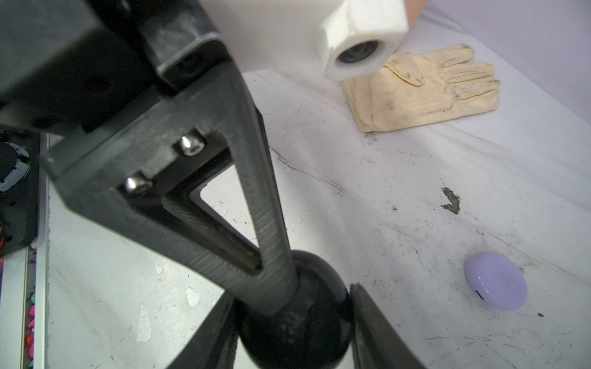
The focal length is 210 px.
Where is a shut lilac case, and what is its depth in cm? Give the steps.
Position in the image: (496, 280)
Edges: (479, 297), (513, 262)
Size in the image = sqrt((513 - 479)**2 + (297 - 262)**2) = 49 px
Real size ~ 4.9 cm
Distance from the camera = focal length * real size / size in the image = 210 * 4.9 / 49 = 21.0 cm
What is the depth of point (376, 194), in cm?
25.5
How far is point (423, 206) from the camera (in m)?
0.249
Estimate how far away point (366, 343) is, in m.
0.073
